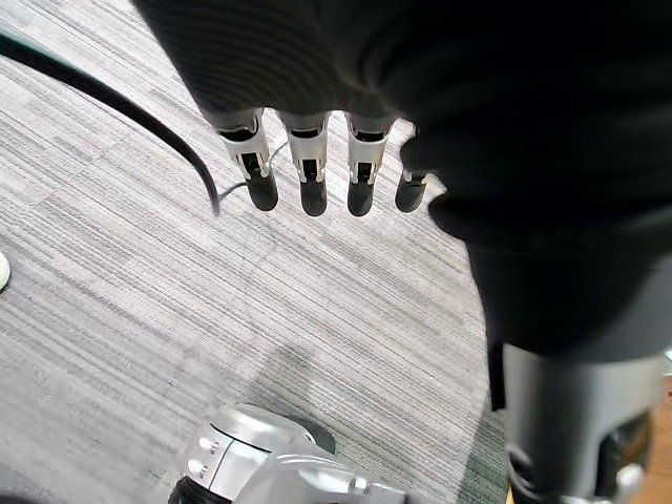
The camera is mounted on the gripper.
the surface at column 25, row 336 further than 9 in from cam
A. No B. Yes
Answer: B
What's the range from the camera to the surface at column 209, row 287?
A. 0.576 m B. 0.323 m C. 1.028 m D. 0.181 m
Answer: A
